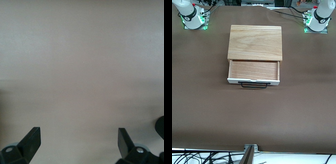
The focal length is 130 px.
The surface at (5, 56) — depth? I need it in centimetres. No need to be exact. Answer: 53 centimeters
Where along the depth axis is the surface at (106, 154), counting from the camera? I need it in centimetres. No need to be exact. Answer: 59 centimeters
Please give distance of the surface at (106, 154) from the surface at (70, 69). I need it in centimetres. No need to be exact. Answer: 42 centimeters
